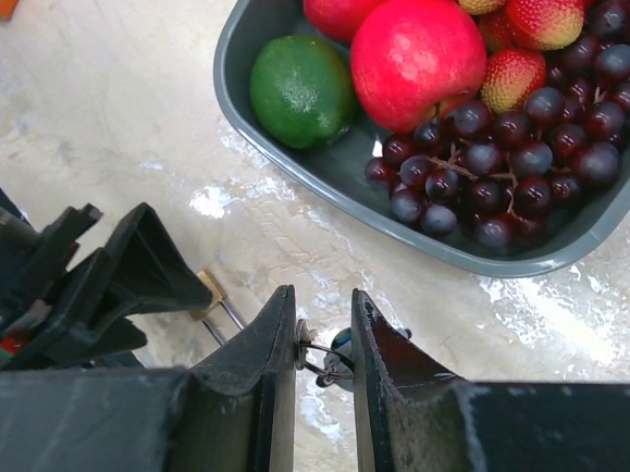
(1) Can you tell me whether the point at (61, 396) or the point at (410, 259) is closer to the camera?
Solution: The point at (61, 396)
(2) how much further back is the point at (550, 40) compared to the point at (398, 382)
Use centimeters.
Solution: Approximately 15 cm
(3) Compute the depth of the point at (402, 285) in camera coordinates. Use centimeters.
Solution: Approximately 29 cm
(4) Give me the depth of the point at (541, 141). Use centimeters.
Solution: Approximately 23 cm
(5) Would you say the point at (214, 201) lies more than 14 cm from where the camera is? Yes or no?
Solution: Yes
(6) Now find how far the point at (61, 396) is from the point at (402, 285). Use centimeters.
Solution: Approximately 27 cm
